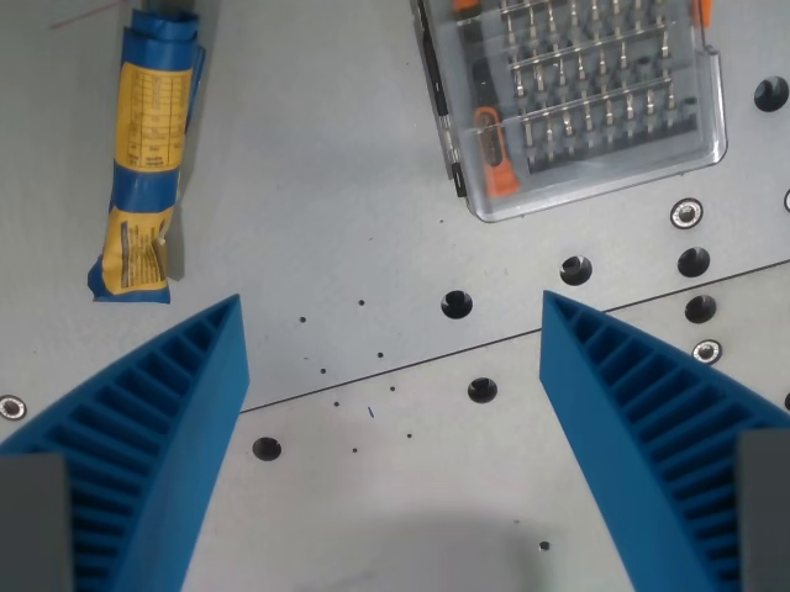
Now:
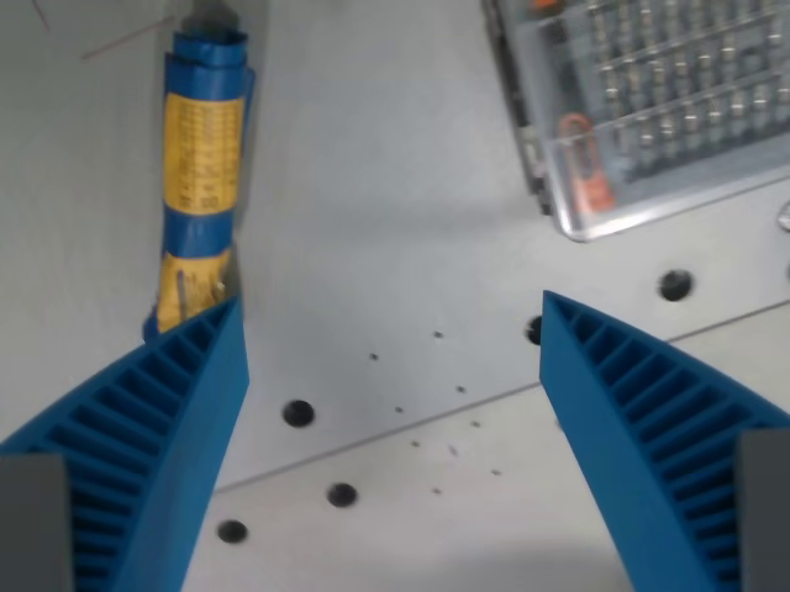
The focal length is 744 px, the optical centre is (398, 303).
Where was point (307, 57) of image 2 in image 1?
[253, 38]
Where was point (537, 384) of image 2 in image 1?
[449, 354]
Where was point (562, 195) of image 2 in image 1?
[475, 180]
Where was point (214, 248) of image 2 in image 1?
[157, 204]
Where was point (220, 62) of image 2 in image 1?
[171, 36]
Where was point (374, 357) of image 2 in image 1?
[303, 320]
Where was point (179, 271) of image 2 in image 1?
[123, 223]
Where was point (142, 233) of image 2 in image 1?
[93, 189]
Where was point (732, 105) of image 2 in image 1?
[627, 107]
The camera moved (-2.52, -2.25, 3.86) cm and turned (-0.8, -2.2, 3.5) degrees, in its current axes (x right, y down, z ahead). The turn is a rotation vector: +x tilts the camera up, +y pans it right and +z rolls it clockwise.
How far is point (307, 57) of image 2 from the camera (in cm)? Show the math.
In image 1: (253, 38)
Lens distortion: small
With the camera's turn undone = (253, 38) rotated by (0.8, 2.2, -3.5) degrees = (266, 37)
Shift in x = 266 - 307 = -41 px
Pixels from centre = 266 - 398 = -132 px
Depth = (focal length * move right - pixels from centre * move ahead) / shift = (744 * (-2.52) - (-132) * 3.86) / (-41) = (-1874.88 - (-509.52)) / (-41) = -1365.36 / (-41) = 33.3 cm
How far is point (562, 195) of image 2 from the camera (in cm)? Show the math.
In image 1: (475, 180)
Lens distortion: small
With the camera's turn undone = (475, 180) rotated by (0.8, 2.2, -3.5) degrees = (496, 163)
Shift in x = 496 - 562 = -66 px
Pixels from centre = 496 - 398 = 98 px
Depth = (focal length * move right - pixels from centre * move ahead) / shift = (744 * (-2.52) - 98 * 3.86) / (-66) = (-1874.88 - 378.28) / (-66) = -2253.16 / (-66) = 34.1 cm
